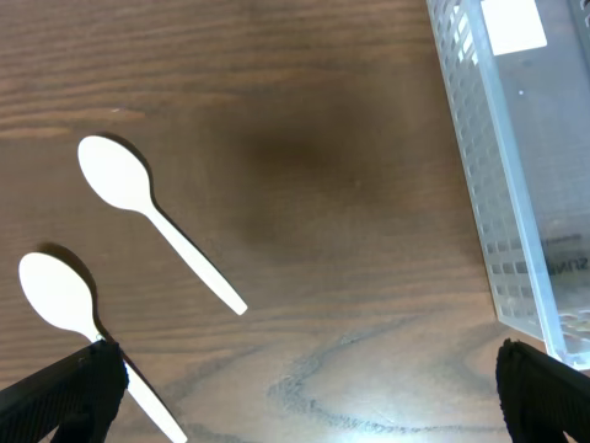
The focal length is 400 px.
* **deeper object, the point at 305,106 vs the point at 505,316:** The point at 305,106
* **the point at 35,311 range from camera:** 294 mm
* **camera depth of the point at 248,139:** 299 mm
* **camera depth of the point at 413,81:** 295 mm
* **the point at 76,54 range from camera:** 322 mm
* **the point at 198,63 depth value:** 312 mm
